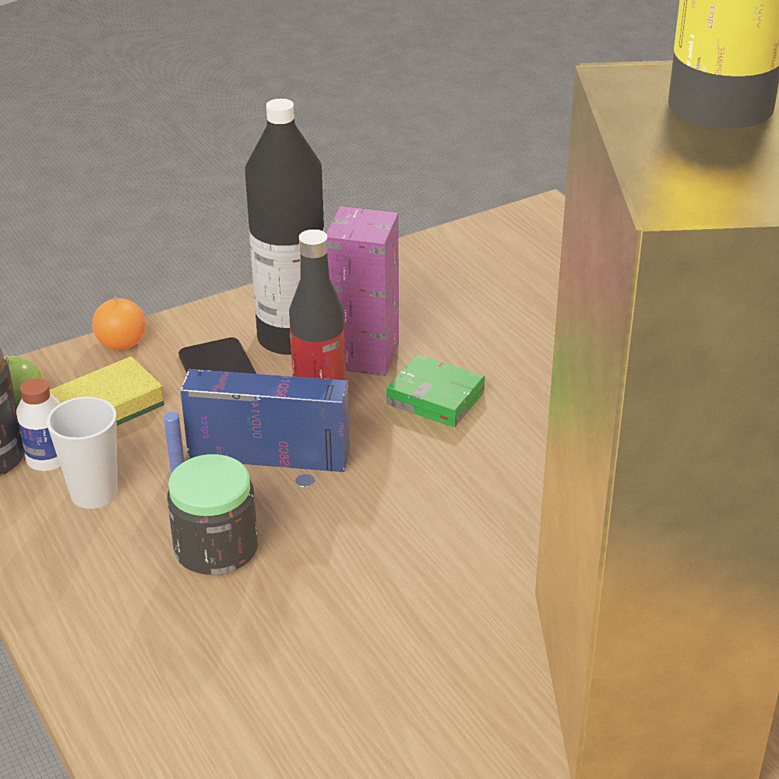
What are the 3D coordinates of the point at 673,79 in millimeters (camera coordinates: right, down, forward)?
(203, -222, 1053)

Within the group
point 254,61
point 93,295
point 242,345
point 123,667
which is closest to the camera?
point 123,667

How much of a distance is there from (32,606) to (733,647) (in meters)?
0.688

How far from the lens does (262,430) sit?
1.593 m

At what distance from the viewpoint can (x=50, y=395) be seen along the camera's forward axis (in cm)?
158.8

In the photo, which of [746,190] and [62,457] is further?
[62,457]

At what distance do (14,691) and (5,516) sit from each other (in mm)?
1016

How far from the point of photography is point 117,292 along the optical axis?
3440 mm

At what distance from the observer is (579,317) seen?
1.151 meters

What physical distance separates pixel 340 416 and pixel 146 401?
25.9 cm

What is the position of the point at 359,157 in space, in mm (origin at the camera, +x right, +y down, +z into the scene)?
(-80, -621, 3952)

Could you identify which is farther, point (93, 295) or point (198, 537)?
point (93, 295)

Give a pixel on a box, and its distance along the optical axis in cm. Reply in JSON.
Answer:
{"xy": [435, 390], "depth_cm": 168.8}

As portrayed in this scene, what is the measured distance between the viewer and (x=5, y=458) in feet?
5.243

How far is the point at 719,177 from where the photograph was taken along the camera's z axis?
98.5cm

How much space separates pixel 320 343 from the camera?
161.4 cm

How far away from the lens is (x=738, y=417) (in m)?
1.026

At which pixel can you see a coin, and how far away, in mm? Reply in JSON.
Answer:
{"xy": [304, 481], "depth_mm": 1601}

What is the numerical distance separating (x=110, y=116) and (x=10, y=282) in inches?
33.70
